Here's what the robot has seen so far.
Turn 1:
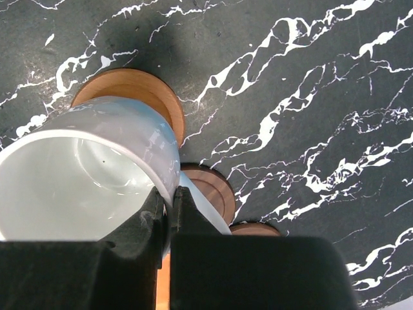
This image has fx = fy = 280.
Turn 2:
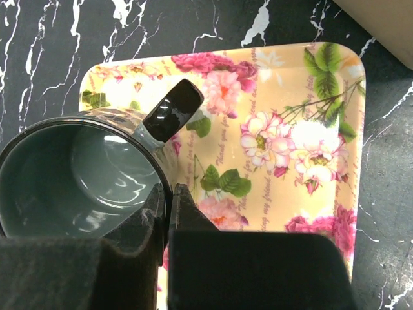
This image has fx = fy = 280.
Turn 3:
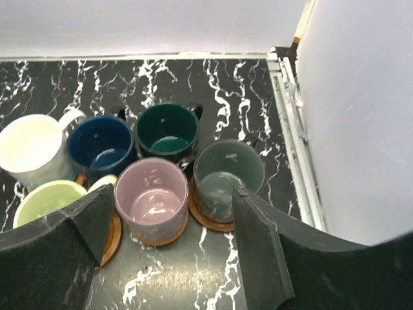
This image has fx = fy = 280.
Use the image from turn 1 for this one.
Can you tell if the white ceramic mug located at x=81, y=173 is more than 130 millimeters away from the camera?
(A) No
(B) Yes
(B)
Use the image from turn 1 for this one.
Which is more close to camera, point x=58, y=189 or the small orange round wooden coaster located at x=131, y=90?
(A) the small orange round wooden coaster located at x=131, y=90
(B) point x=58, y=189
(B)
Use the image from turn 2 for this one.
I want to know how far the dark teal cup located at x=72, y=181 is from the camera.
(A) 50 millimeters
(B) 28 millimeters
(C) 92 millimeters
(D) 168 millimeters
(D)
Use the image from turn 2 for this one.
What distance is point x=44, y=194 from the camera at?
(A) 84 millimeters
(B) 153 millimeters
(B)
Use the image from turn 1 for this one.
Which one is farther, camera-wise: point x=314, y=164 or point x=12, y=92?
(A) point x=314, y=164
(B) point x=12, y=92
(A)
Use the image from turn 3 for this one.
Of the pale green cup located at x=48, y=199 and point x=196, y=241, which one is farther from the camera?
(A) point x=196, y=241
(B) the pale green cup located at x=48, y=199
(A)
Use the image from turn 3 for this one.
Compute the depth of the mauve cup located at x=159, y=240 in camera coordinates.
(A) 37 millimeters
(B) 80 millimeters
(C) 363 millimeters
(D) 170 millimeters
(C)
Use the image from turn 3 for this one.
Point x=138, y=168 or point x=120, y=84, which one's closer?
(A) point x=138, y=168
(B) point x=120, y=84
(A)
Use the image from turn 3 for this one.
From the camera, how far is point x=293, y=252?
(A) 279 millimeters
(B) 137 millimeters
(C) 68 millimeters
(C)
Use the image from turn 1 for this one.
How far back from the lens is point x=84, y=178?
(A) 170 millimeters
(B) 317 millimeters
(A)
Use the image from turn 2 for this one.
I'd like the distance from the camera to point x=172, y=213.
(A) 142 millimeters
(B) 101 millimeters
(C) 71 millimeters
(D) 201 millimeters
(B)
